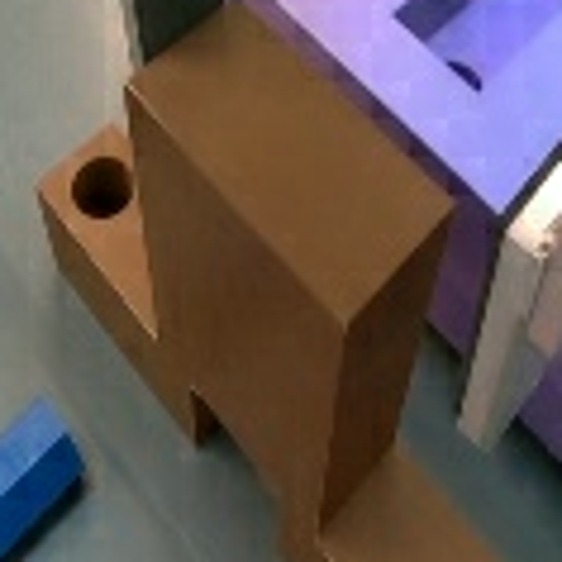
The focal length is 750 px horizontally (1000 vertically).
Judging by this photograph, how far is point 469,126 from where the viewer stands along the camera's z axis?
0.692ft

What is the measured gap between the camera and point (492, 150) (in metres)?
0.207

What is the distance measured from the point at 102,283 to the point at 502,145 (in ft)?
0.385

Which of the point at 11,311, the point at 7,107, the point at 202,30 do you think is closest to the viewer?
the point at 202,30

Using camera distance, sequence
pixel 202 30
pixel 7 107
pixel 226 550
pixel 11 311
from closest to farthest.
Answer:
1. pixel 202 30
2. pixel 226 550
3. pixel 11 311
4. pixel 7 107

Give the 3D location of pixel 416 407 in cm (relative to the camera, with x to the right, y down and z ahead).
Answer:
(4.3, 3.0, 23.2)

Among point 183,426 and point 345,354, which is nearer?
point 345,354

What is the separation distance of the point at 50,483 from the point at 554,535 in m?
0.146

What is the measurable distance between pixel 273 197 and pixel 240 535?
10.0 centimetres

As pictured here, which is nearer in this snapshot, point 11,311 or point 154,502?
point 154,502

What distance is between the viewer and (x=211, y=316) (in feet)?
0.551

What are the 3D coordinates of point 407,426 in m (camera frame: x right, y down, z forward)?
(0.039, 0.034, 0.229)

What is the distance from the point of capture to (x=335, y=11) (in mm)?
231

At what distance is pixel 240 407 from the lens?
0.588 feet

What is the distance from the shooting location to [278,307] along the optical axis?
140 millimetres

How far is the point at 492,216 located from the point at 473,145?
0.71 inches

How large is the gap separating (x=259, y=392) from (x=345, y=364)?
0.118 feet

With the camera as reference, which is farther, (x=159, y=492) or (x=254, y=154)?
(x=159, y=492)

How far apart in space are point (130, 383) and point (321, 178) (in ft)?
0.377

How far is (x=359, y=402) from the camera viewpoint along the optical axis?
0.151m

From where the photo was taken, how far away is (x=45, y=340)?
0.783ft

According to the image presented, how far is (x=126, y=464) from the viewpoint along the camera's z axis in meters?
0.220

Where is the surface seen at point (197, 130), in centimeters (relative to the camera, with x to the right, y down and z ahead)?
(-1.6, -2.1, 14.3)
